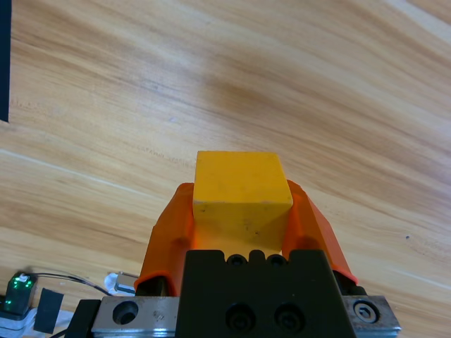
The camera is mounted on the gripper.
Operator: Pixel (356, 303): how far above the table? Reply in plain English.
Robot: Its height is 17.4 centimetres.
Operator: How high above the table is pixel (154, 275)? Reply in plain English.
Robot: Its height is 16.0 centimetres.
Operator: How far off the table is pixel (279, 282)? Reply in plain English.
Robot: It's 17.5 centimetres up.
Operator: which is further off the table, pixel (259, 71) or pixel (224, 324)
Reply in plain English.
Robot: It's pixel (224, 324).
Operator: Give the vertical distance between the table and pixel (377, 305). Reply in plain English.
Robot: Its height is 17.5 centimetres.
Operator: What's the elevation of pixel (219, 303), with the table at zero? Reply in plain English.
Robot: Its height is 18.0 centimetres.
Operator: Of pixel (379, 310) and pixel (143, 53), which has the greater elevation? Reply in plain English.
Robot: Pixel (379, 310) is higher.
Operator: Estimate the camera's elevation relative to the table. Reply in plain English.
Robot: The camera is at 22.2 centimetres.
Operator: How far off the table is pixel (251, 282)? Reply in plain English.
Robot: Its height is 17.4 centimetres.
